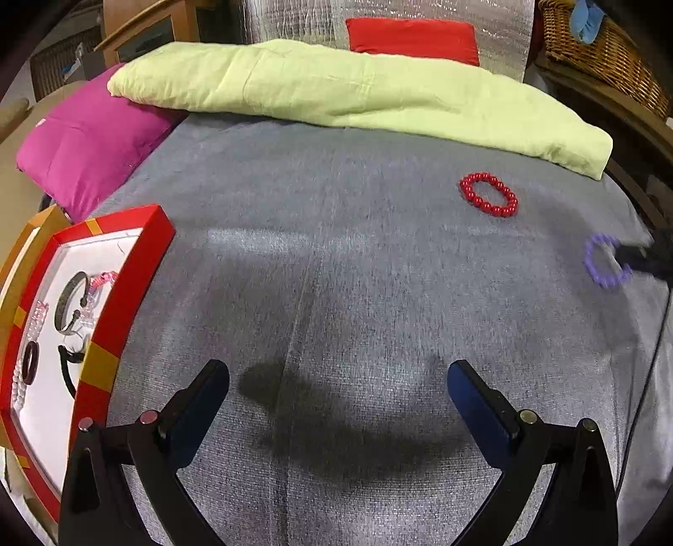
what is distance of the point at x=385, y=296 to the camera
I need it in inches. A rough figure will do. Just the number.

6

Is the point at x=321, y=339 nearer than 2 inches to the camera or not?

no

Is the point at x=267, y=135 nearer than 20 inches to the camera or not?

yes

Find the distance between the point at x=367, y=335 and the camera. I need it in inches. A rough figure will do. Just the number.

5

